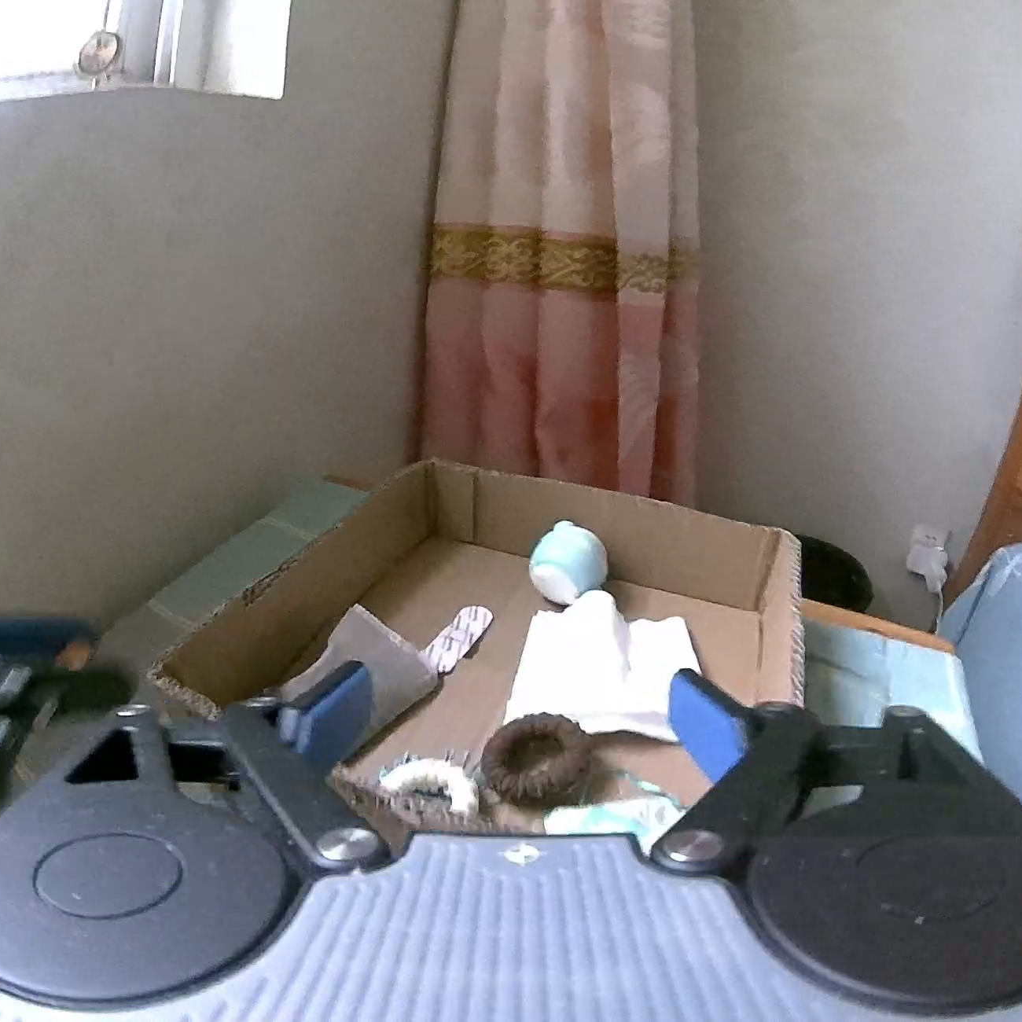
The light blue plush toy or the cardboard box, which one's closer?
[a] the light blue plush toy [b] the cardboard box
a
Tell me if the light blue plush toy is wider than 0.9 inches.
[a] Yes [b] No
a
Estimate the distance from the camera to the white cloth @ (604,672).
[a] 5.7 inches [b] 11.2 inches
b
